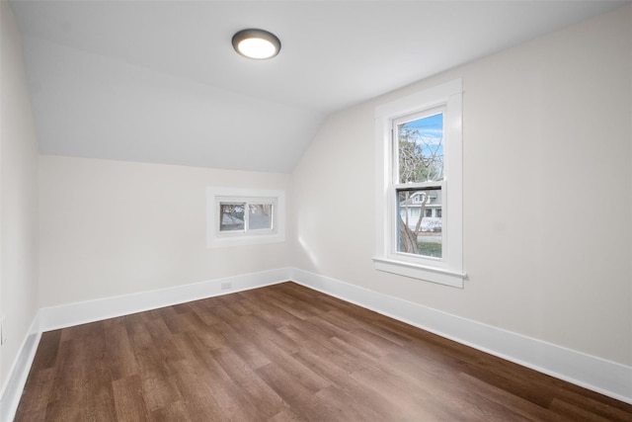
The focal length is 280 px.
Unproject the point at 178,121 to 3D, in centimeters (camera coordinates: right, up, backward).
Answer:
(-153, 100, -310)

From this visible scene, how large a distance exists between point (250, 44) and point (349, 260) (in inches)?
102

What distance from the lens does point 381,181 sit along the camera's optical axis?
10.4 ft

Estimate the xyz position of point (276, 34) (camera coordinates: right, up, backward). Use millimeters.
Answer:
(-283, 1282, -2031)

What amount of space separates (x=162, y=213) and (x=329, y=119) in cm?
249

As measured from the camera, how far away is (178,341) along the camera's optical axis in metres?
2.56

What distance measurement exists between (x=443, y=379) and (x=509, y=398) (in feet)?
1.26

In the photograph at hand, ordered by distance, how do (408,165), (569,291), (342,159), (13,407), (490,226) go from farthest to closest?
(342,159), (408,165), (490,226), (569,291), (13,407)

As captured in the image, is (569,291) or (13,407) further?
(569,291)

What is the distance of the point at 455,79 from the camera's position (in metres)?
2.55

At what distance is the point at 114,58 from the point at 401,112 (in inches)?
106

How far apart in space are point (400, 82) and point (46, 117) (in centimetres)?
337

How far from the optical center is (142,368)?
7.02 feet

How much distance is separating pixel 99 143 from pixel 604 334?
458 cm

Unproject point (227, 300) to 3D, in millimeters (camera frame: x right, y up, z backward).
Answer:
(-1135, -1154, -3598)

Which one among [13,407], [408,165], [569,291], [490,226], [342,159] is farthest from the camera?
[342,159]

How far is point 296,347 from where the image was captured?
2.46 m

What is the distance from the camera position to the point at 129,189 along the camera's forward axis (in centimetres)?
324

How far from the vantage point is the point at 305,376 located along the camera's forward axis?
6.72ft

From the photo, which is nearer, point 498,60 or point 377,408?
point 377,408

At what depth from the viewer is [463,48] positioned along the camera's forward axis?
2240 mm

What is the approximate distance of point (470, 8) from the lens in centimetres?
177

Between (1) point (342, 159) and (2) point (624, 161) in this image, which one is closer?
(2) point (624, 161)
